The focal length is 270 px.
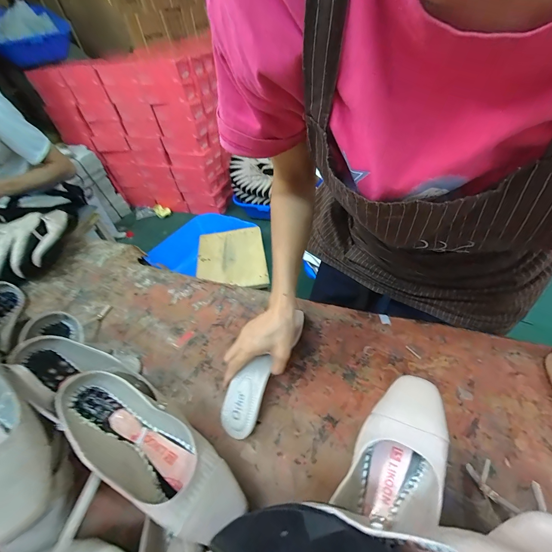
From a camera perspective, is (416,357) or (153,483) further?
(416,357)

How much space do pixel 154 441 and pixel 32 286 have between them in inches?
22.78

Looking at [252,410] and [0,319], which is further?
[0,319]

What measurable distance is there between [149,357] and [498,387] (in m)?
0.574

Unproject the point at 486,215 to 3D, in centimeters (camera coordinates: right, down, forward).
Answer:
(17.7, -5.0, 22.4)

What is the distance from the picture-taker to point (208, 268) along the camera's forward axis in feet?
3.102

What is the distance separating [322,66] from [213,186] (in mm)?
1894

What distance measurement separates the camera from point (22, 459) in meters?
0.261

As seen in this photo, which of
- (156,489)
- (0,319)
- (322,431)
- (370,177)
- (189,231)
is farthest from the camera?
(189,231)

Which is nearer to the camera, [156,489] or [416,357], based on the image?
[156,489]

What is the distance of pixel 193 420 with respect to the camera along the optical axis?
409 millimetres

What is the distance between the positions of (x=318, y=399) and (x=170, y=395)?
0.238 meters

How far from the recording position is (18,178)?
1017mm

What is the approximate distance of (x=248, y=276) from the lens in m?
0.906

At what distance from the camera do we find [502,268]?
1.395 feet

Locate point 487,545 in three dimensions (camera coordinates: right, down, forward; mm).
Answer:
(136, 174, 167)

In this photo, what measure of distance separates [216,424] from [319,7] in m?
0.463

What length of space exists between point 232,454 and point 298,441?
3.60 inches

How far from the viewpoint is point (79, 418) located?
31.8cm

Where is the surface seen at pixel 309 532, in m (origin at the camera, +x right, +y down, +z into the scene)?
(0.025, 0.189, 0.194)

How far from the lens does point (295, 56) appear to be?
0.193 meters

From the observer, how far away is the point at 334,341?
1.567ft

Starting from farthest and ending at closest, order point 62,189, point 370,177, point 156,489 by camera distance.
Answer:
point 62,189 > point 156,489 > point 370,177
